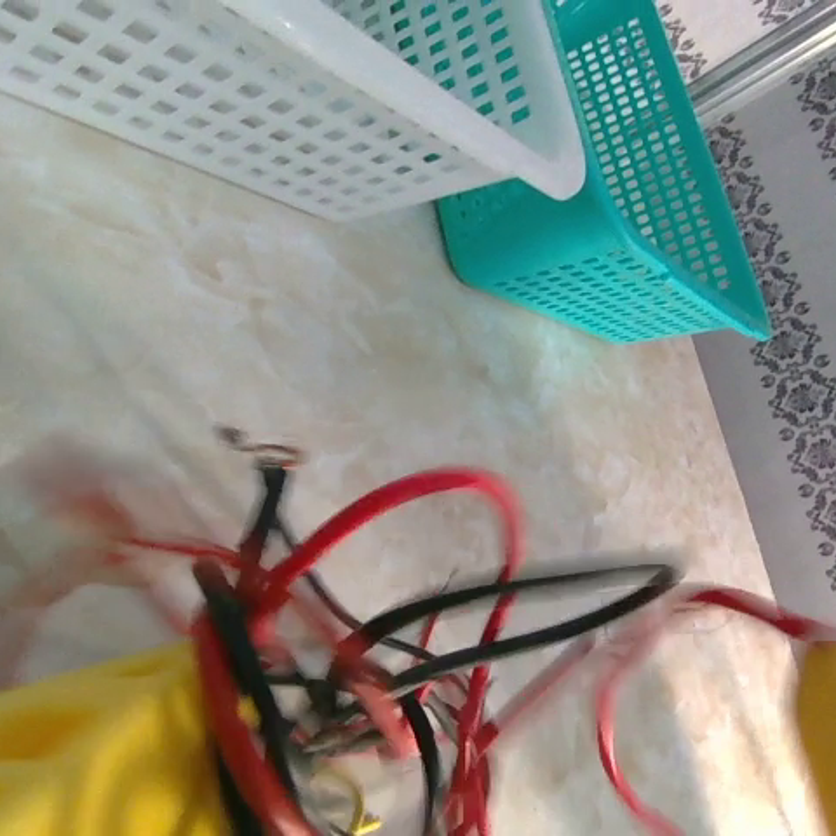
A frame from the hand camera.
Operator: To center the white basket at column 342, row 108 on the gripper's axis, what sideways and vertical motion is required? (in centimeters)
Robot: left 5.3 centimeters and up 6.7 centimeters
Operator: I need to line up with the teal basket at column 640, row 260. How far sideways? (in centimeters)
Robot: right 5.4 centimeters
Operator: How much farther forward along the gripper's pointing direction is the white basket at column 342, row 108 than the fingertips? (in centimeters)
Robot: 15.4 centimeters
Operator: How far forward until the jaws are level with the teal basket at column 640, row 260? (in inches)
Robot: 9.5 inches
